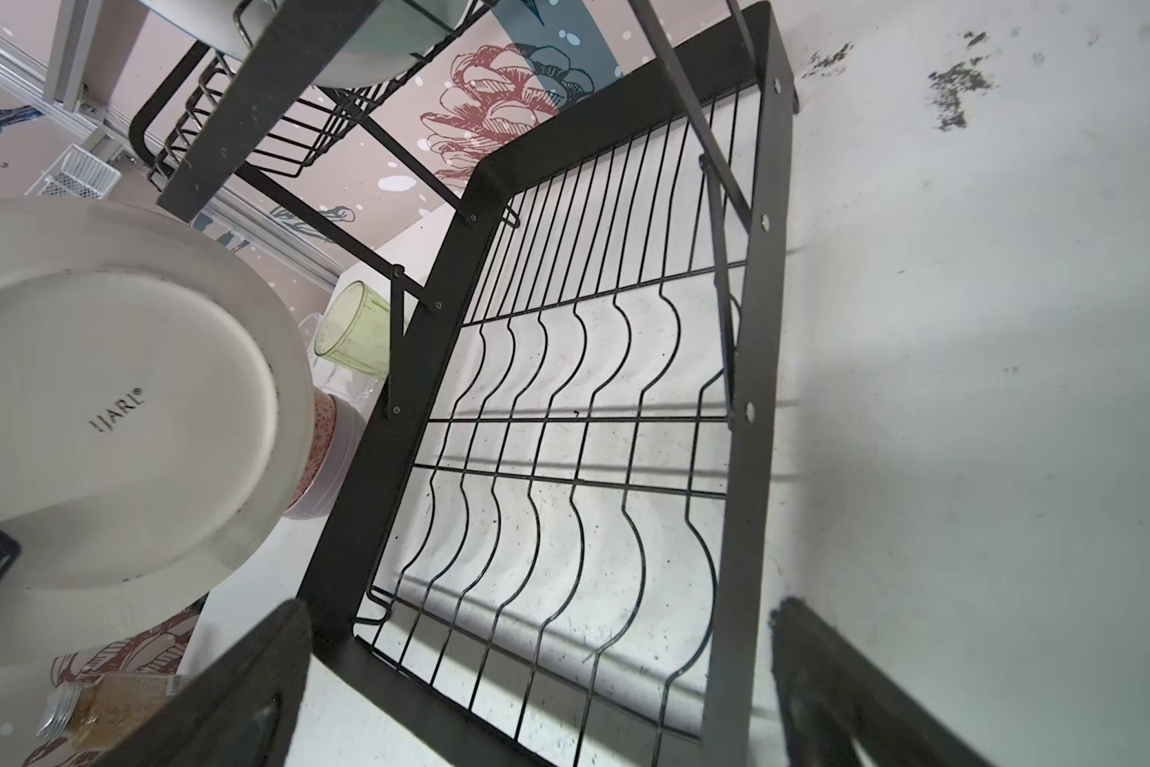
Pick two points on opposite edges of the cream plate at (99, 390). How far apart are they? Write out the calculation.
Actual size ~ 18.4 cm
Opposite edges: (97, 202), (97, 643)
Apparent size = 643 - 202 = 441 px
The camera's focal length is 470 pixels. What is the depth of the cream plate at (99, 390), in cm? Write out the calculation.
Depth = focal length * actual size / apparent size = 470 * 18.4 / 441 = 19.6 cm
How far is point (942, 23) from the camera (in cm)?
27.8
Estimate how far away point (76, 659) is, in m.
0.559
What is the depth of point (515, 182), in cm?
47.3
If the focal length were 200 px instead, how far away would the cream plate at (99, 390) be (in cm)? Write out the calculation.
Depth = focal length * actual size / apparent size = 200 * 18.4 / 441 = 8.3 cm
